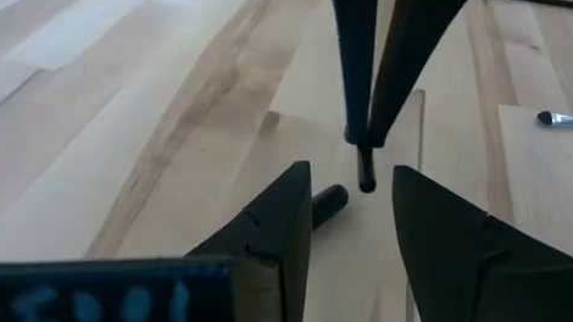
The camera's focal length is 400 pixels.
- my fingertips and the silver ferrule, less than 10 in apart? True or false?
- True.
